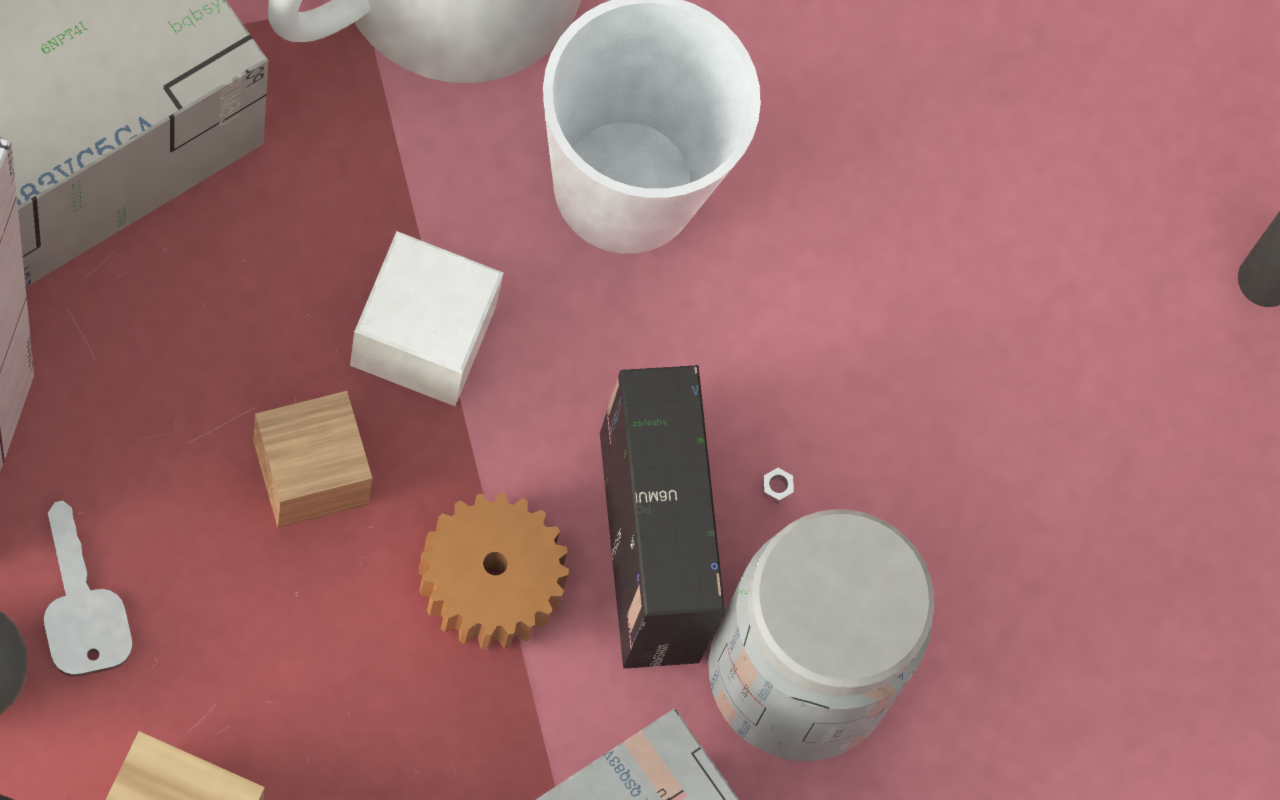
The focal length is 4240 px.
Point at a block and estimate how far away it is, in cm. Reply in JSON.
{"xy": [425, 318], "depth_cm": 135.7}
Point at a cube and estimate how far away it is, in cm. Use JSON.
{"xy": [312, 459], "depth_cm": 134.6}
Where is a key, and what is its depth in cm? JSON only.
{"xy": [82, 610], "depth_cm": 135.0}
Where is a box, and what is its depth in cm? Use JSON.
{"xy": [661, 517], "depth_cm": 131.2}
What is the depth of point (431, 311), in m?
1.358
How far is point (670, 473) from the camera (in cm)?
131.7
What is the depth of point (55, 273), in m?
1.387
